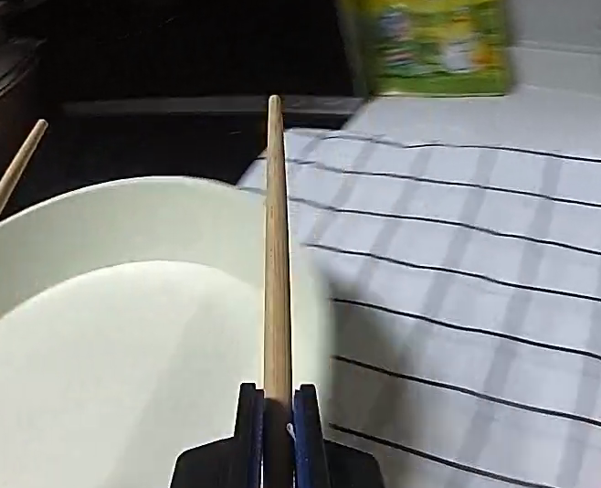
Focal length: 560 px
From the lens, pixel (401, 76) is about 50.6 centimeters away.
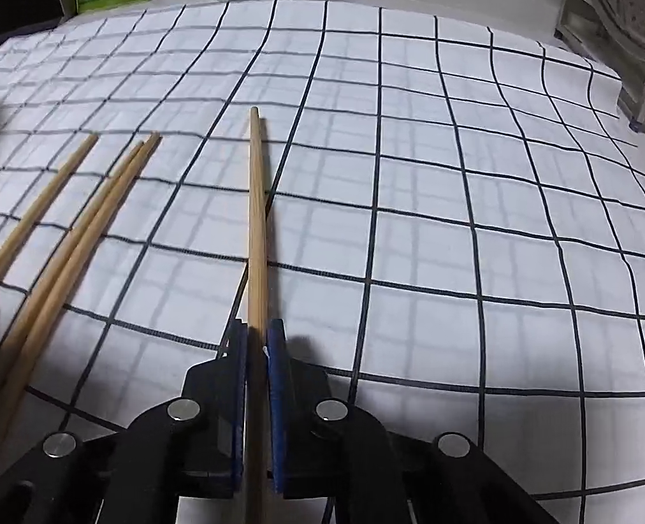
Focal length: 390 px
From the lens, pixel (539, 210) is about 18.0 centimeters away.
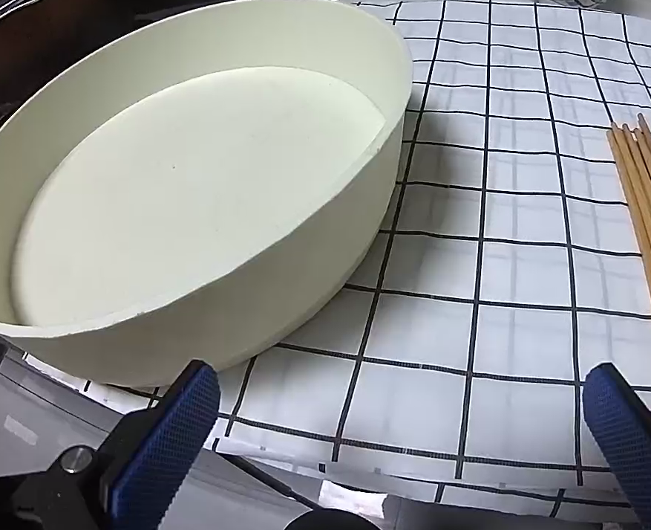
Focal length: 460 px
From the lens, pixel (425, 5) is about 40.1 centimeters away.
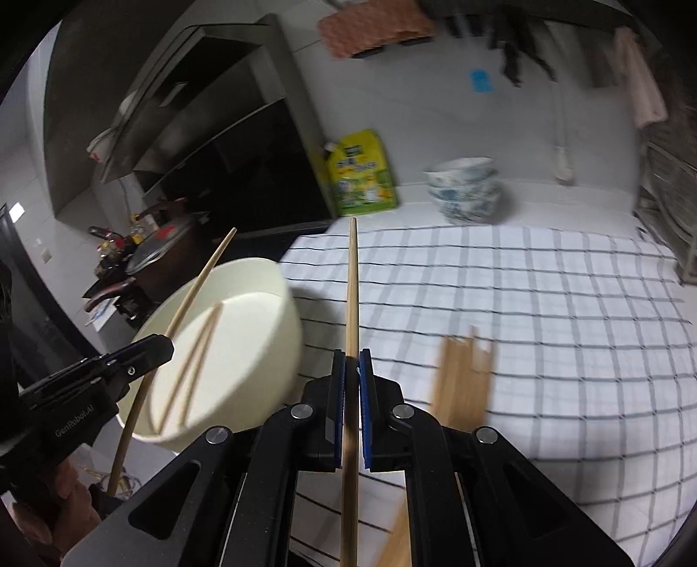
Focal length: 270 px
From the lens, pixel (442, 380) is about 22.7 centimeters away.
